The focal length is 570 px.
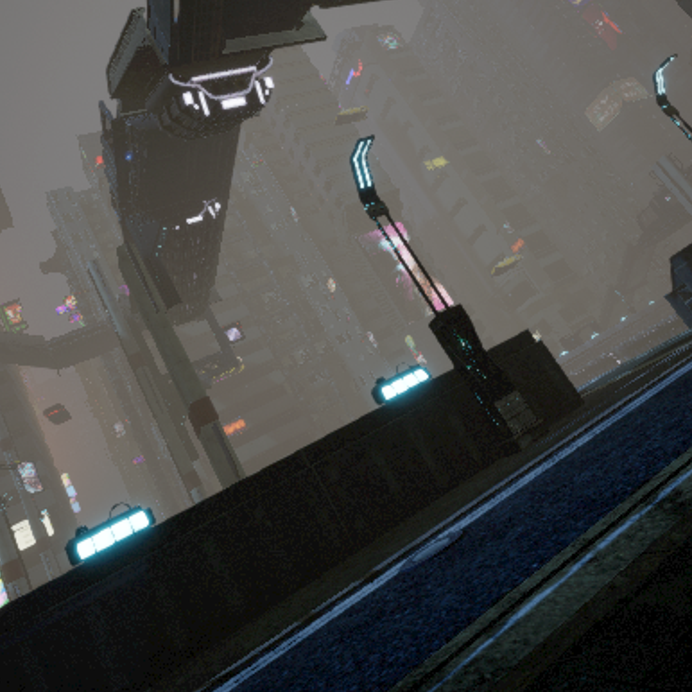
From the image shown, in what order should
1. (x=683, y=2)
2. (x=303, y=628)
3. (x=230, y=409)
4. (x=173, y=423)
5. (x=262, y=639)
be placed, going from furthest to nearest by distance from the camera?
1. (x=230, y=409)
2. (x=173, y=423)
3. (x=683, y=2)
4. (x=262, y=639)
5. (x=303, y=628)

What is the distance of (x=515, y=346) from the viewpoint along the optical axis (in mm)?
12787

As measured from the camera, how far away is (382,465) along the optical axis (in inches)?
422

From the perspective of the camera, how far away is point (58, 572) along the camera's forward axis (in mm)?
46946

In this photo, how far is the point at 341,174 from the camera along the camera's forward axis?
3074 inches

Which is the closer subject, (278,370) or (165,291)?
(165,291)

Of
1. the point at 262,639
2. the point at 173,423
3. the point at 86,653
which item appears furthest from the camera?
the point at 173,423

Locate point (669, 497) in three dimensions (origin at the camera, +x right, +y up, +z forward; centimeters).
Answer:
(181, -84, 332)

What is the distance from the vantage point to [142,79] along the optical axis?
18.8m

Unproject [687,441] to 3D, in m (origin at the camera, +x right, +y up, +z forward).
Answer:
(2.49, -0.69, 4.29)

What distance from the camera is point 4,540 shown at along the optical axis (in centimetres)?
3331

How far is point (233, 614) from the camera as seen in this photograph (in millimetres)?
9146

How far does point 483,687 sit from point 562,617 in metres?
0.49

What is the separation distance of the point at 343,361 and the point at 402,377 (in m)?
61.2

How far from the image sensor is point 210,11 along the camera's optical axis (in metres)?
14.8

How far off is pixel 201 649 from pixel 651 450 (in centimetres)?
719

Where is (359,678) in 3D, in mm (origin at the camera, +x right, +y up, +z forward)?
(73, -1883, 3430)

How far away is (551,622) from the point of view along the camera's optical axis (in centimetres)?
269

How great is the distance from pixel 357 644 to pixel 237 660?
115 inches

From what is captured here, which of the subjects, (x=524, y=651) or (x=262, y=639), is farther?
(x=262, y=639)

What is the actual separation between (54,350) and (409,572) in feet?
190

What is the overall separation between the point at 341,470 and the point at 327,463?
289mm

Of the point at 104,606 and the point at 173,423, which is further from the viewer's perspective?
the point at 173,423
